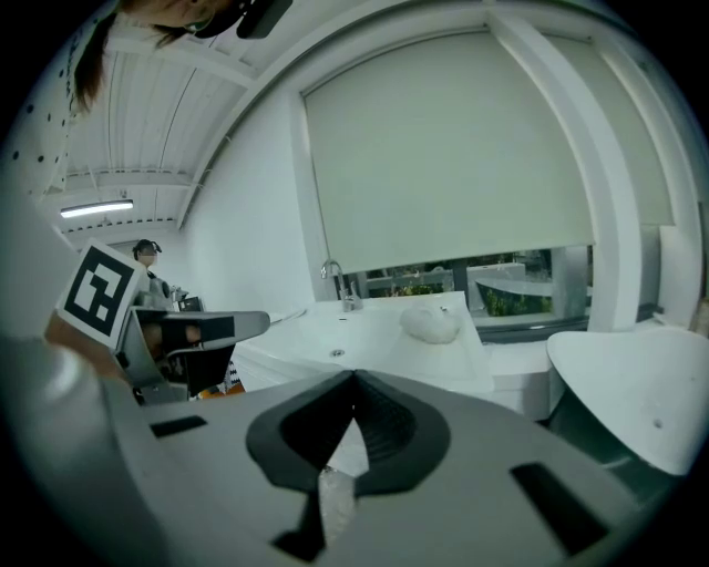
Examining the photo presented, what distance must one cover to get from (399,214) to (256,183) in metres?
1.11

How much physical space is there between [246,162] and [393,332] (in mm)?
1727

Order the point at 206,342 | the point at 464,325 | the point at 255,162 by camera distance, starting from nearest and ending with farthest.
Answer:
1. the point at 206,342
2. the point at 464,325
3. the point at 255,162

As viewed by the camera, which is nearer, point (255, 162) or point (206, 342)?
point (206, 342)

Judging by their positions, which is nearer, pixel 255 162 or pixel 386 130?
pixel 386 130

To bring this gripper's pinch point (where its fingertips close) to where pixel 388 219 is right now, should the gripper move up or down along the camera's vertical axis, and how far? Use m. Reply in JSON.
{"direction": "up", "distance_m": 0.388}

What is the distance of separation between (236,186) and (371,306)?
1.60m

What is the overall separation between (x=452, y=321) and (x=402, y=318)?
147 mm

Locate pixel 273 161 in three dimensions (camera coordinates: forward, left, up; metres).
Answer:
(0.961, 0.596, 0.853)

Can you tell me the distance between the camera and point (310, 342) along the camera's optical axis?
60.2cm

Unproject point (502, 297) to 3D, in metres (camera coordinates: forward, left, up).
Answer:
(1.194, -1.265, -0.137)

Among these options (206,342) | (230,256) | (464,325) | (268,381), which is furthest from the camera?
(230,256)

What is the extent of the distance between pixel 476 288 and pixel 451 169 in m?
1.15

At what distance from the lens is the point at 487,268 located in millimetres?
1214

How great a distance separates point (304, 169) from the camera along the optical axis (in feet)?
3.16

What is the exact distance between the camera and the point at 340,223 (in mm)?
1005

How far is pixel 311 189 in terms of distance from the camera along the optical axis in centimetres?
101.9

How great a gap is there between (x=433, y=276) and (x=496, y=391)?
0.92 metres

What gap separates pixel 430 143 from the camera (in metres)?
0.68

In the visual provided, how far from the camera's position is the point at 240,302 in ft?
4.75

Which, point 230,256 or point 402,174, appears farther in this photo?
point 230,256

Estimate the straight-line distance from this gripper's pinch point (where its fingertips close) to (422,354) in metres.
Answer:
0.32

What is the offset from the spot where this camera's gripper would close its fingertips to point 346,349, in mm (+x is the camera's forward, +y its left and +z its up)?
(390, 28, -157)

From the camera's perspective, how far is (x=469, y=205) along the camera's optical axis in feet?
2.21

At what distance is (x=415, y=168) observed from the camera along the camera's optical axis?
748 mm

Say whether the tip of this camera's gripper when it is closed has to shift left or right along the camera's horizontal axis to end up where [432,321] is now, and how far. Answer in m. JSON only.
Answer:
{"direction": "right", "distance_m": 0.199}

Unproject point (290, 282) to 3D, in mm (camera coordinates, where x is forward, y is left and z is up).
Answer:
(1040, 430, -8)
